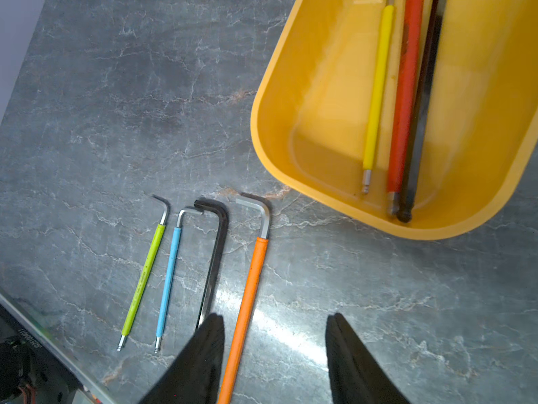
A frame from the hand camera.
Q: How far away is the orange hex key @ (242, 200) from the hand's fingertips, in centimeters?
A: The orange hex key @ (242, 200) is 14.7 centimeters away.
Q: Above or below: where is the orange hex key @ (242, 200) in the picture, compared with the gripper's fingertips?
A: The orange hex key @ (242, 200) appears above the gripper's fingertips in the picture.
